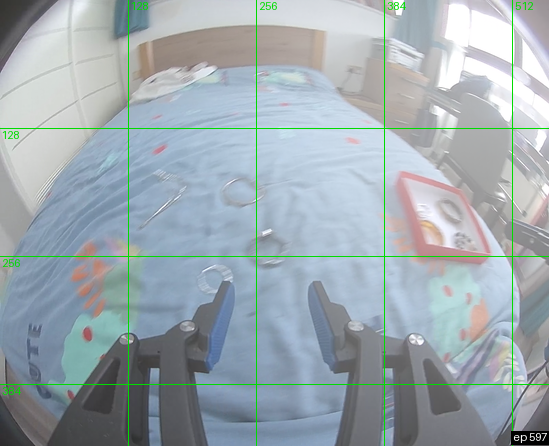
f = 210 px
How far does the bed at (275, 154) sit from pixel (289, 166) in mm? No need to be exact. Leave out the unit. 54
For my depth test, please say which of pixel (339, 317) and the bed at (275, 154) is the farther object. bed at (275, 154)
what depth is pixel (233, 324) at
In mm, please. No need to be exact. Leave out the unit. 224
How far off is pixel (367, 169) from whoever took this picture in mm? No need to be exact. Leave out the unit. 441
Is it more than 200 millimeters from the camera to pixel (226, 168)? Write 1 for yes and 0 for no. 1
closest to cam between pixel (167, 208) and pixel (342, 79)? pixel (167, 208)
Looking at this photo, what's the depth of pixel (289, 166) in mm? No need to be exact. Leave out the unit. 417
